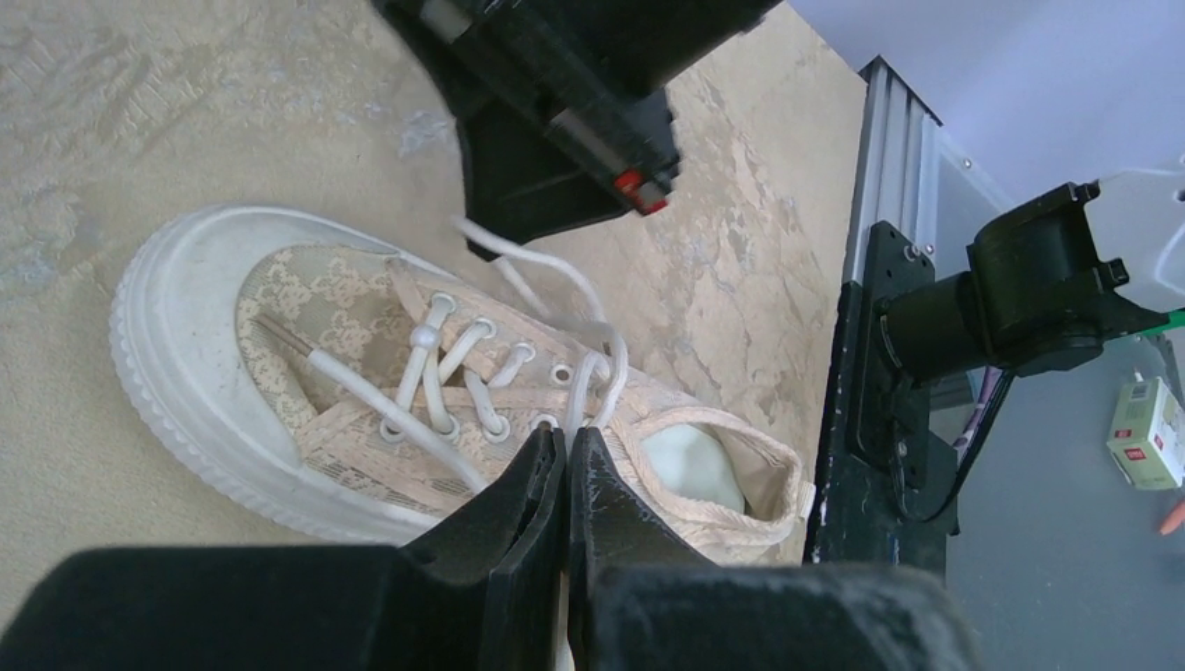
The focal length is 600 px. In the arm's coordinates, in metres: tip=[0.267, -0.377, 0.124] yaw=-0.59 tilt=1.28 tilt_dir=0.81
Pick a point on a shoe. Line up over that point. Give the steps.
Shoe: at (347, 387)
Going straight down, the gripper lands at: (441, 499)
Offset right in the image ≈ -0.046 m
Offset up in the image ≈ 0.023 m
Image right, in the arm's axes = (cos(yaw), sin(yaw)) = (cos(-0.59), sin(-0.59)) = (0.831, -0.556)
Image up, in the arm's axes = (-sin(yaw), cos(yaw)) = (0.556, 0.831)
Move = offset right × image right + offset up × image up = -0.046 × (0.831, -0.556) + 0.023 × (0.556, 0.831) = (-0.025, 0.045) m
New position = tip + move = (0.267, -0.377) + (-0.025, 0.045) = (0.242, -0.332) m
Distance to move = √((-0.025)² + 0.045²) = 0.051 m
Already lined up (within 0.02 m)? 0.051 ≥ 0.02, so no
